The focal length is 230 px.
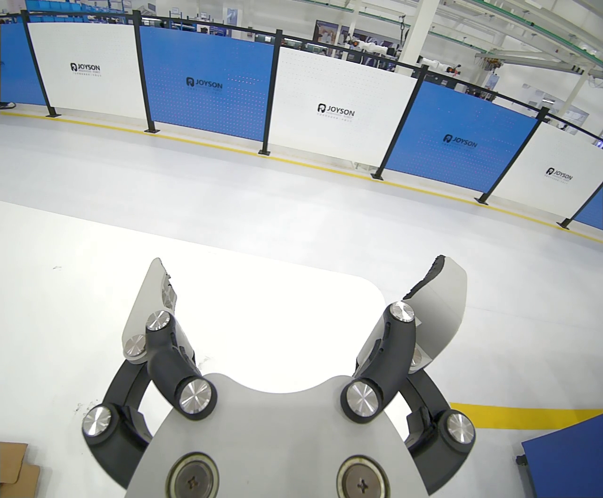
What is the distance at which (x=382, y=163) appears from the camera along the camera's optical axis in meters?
2.579

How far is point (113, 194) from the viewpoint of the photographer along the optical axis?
1.723 m

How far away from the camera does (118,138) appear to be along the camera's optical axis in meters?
2.364

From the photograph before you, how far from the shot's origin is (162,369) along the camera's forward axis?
0.067 metres

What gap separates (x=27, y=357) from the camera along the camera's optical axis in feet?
0.952

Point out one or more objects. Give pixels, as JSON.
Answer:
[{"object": "carton", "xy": [17, 467]}]

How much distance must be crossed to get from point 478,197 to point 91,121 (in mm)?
4775

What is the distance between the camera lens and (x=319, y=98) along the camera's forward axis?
2.267 metres

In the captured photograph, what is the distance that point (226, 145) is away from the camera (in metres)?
2.556

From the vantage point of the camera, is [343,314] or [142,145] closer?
[343,314]

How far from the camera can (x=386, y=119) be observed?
7.489 feet

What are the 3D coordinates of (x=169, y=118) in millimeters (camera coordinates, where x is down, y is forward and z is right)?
(-1510, 2624, -1290)

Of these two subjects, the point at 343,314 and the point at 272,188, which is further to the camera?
the point at 272,188

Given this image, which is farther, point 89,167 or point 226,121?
point 226,121

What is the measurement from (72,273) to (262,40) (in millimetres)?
2678

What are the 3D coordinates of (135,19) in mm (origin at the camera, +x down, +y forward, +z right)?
(-2201, 2006, -1360)

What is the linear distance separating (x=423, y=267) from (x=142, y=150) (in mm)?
2725

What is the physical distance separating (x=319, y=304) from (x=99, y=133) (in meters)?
3.139
